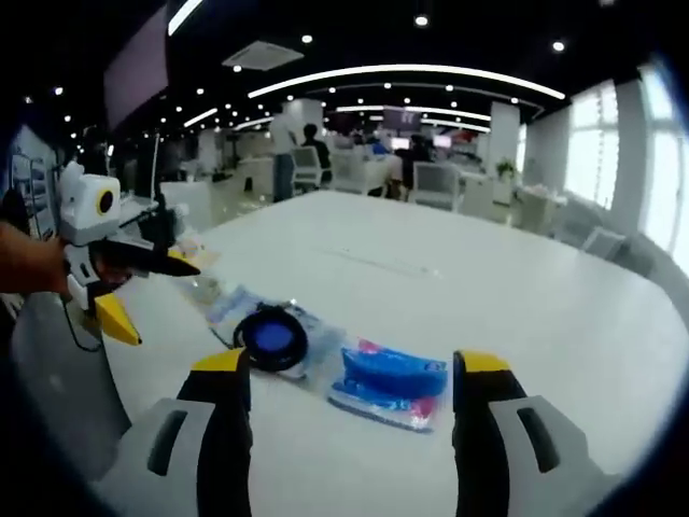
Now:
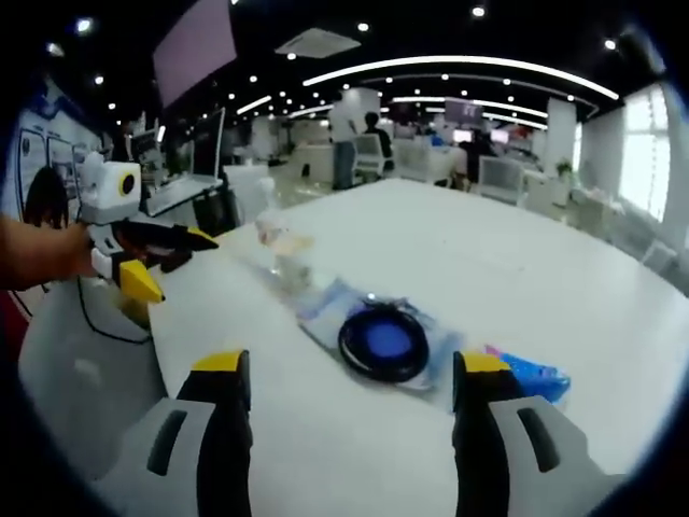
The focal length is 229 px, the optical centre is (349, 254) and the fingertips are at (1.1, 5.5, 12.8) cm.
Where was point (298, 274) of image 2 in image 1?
[208, 284]
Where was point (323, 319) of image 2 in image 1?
[227, 322]
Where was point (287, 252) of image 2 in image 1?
[205, 266]
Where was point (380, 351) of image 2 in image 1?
[267, 346]
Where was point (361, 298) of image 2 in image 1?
[256, 303]
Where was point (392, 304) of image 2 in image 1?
[279, 306]
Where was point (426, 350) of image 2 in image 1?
[305, 345]
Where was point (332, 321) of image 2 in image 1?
[232, 323]
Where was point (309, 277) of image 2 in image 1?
[218, 287]
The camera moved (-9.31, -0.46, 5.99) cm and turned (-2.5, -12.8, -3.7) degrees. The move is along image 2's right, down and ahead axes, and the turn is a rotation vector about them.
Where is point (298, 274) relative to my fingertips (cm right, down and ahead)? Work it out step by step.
Match in image 1: (208, 284)
Lens distortion: too large to triangulate
Estimated depth ≈ 34.5 cm
Right of the camera = (x - centre x) * depth / focal length = (298 - 349) * 34.5 / 229 = -7.7 cm
Down from the camera = (y - centre y) * depth / focal length = (274 - 254) * 34.5 / 229 = 3.0 cm
From the fingertips = (right, down, depth) - fingertips = (-7.7, 3.0, 34.5) - (1.1, 5.5, 12.8) = (-8.8, -2.5, 21.7) cm
Between the fingers? no
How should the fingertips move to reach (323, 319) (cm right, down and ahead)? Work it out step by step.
Match in image 1: (227, 322)
Lens distortion: too large to triangulate
Estimated depth ≈ 30.9 cm
Right of the camera ≈ -3.6 cm
Down from the camera ≈ 9.1 cm
From the fingertips = (right, down, depth) - fingertips = (-3.6, 9.1, 30.9) - (1.1, 5.5, 12.8) = (-4.7, 3.6, 18.1) cm
Between the fingers? no
